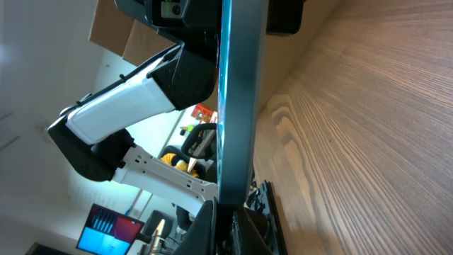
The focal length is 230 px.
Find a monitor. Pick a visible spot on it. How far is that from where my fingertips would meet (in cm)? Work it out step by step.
Where the fingertips would meet: pixel (223, 211), depth ≈ 9.5 cm
Monitor: pixel (110, 230), depth ≈ 145.3 cm
Forward = object depth - fingertip depth = 145.3 - 9.5 = 135.8 cm
Right of the fingertips ≈ -72.3 cm
Down from the fingertips ≈ 62.5 cm
Straight-line distance = √(forward² + right² + down²) = √(135.8² + (-72.3)² + 62.5²) = 166.1 cm
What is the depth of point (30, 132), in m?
2.634
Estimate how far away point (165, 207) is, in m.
3.133
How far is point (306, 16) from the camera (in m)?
0.787
